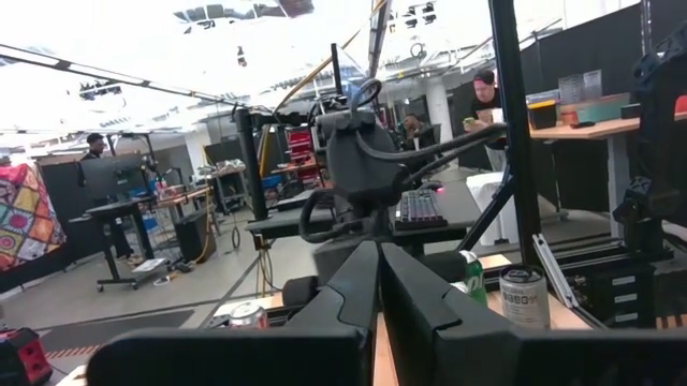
### How far are the gripper fingertips from the silver-topped can at <523, 279>? Measure in inches. Just the number.
16.7

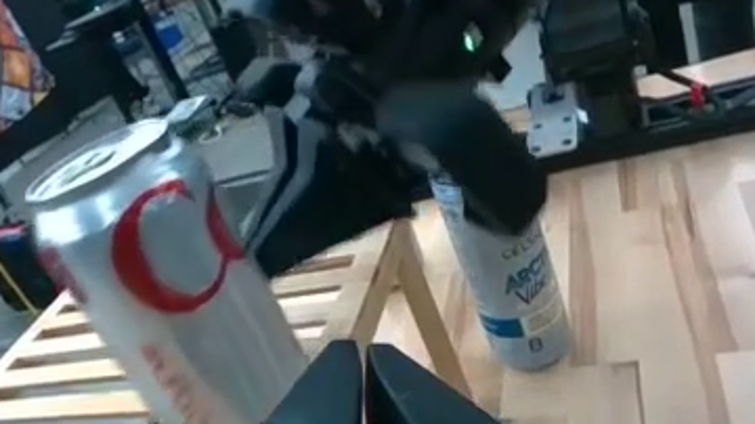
### How far are the gripper fingertips from the silver-topped can at <147, 259>? Measure in inches. Just the number.
4.4

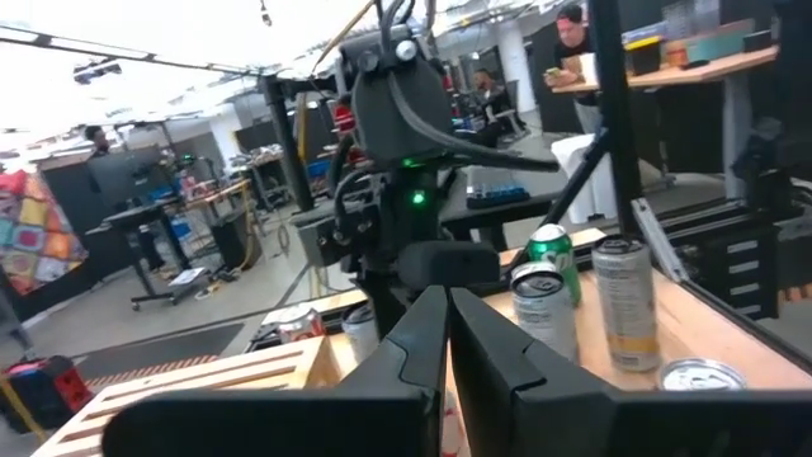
### How far are the gripper fingertips from the silver-topped can at <622, 258>? Measure in inches. Just the number.
15.5

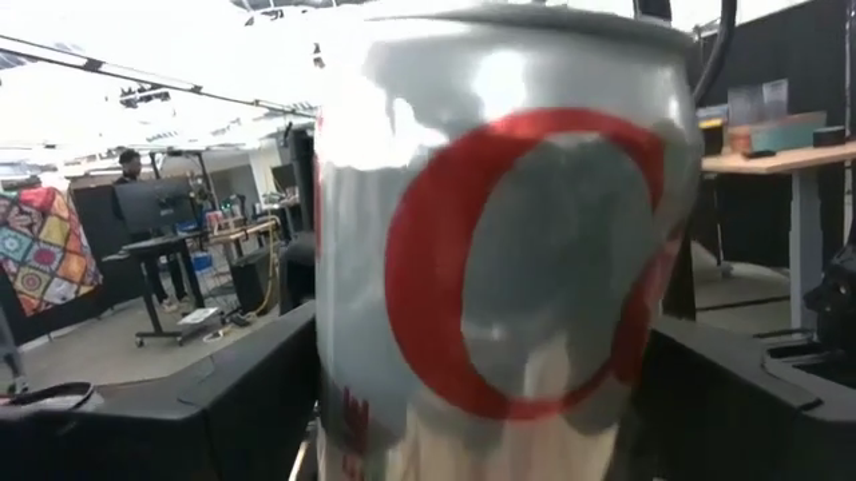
### How far are the gripper fingertips from the tall silver can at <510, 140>? Measure in inches. Just the number.
2.4

